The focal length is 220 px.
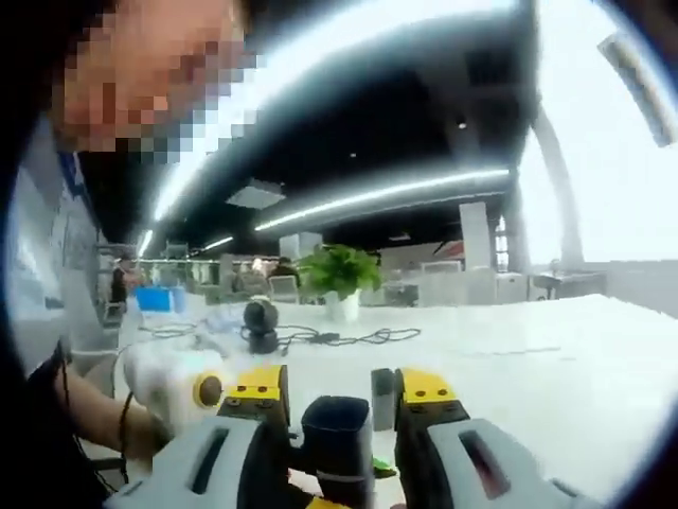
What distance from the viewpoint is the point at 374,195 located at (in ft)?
14.079

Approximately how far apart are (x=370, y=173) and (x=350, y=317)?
3.357 metres

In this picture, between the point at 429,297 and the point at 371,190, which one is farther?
the point at 371,190

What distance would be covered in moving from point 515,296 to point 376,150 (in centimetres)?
276.8

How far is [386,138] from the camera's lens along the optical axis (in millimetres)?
2757

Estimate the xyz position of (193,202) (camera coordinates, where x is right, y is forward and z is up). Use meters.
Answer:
(-3.278, 3.741, 1.302)

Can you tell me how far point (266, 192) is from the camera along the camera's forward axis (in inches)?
154.61

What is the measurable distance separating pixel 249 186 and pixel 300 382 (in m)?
3.995

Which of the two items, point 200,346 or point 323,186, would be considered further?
point 323,186

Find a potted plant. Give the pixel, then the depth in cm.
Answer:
(339, 277), 88.8 cm

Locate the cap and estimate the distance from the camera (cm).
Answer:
(337, 433), 7.6 cm

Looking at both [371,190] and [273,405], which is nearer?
[273,405]

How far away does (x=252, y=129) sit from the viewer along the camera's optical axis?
232.5cm

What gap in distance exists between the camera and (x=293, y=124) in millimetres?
2376

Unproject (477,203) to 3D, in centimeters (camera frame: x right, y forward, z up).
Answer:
(301.2, 459.1, 145.1)

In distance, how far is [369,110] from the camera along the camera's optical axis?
7.246 ft

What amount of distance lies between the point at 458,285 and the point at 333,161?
9.332 ft

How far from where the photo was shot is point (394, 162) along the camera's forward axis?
3397mm

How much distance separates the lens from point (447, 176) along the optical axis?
3584mm
